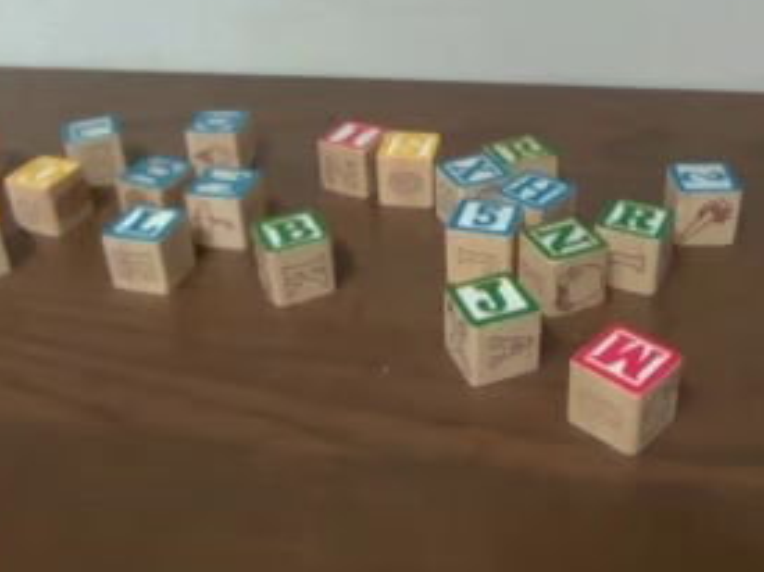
the blue-edged cube at pixel (151, 256) grasp width = 0.039 metres.
lens-to-blue-edged cube at pixel (151, 256) distance = 0.412 metres.
